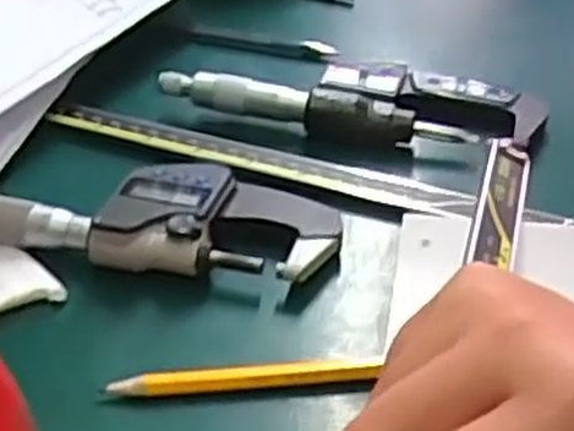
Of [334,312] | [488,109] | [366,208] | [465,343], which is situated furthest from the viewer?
[488,109]

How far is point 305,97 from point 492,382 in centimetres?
25.2

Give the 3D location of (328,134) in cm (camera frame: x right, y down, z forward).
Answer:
(2.0, -3.8, 42.7)

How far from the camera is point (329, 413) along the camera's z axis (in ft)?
1.02

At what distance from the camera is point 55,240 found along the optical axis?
362mm

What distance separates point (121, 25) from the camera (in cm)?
47.3

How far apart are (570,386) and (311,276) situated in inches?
7.03

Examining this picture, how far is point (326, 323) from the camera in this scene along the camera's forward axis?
343 millimetres

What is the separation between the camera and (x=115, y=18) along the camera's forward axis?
474 mm

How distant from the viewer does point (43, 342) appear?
0.34 metres

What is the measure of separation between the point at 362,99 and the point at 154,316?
142 millimetres

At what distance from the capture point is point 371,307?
0.35 m

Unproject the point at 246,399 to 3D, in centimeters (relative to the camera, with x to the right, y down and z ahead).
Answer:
(-1.4, 6.4, 31.6)

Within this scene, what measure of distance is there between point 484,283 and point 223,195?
6.77 inches

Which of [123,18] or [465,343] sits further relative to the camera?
[123,18]

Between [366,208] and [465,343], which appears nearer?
[465,343]

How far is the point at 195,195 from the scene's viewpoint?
0.37 m

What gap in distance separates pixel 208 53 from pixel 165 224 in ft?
0.54

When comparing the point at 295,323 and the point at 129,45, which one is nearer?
the point at 295,323

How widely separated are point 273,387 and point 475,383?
0.13 metres

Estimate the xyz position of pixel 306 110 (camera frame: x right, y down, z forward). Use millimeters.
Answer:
(10, -49, 429)

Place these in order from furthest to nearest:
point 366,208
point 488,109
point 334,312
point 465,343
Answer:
point 488,109
point 366,208
point 334,312
point 465,343

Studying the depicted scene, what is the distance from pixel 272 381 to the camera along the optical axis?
315mm
